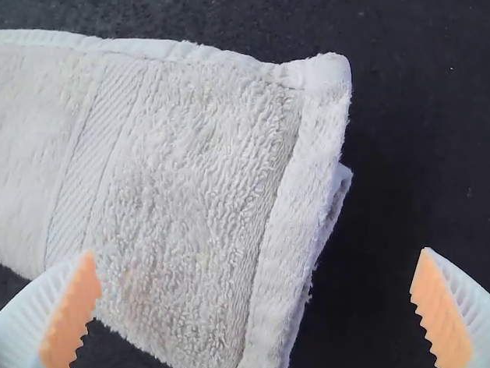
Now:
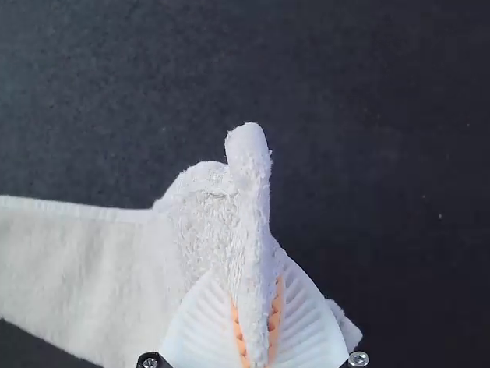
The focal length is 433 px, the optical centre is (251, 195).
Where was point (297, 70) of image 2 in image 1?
out of view
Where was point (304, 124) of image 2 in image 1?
out of view
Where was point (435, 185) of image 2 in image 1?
out of view
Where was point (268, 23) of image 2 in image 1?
out of view
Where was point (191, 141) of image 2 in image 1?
out of view
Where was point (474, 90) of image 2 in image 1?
out of view
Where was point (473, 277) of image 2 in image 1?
out of view
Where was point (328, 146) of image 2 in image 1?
out of view
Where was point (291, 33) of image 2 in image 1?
out of view
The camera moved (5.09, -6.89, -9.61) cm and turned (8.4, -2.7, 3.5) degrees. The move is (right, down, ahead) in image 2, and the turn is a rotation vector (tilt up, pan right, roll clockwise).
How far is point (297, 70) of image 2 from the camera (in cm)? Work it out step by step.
Same point in image 1: out of view, so can't triangulate
Estimated depth ≈ 25.7 cm
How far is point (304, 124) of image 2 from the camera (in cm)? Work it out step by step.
Same point in image 1: out of view, so can't triangulate
Estimated depth ≈ 24.9 cm
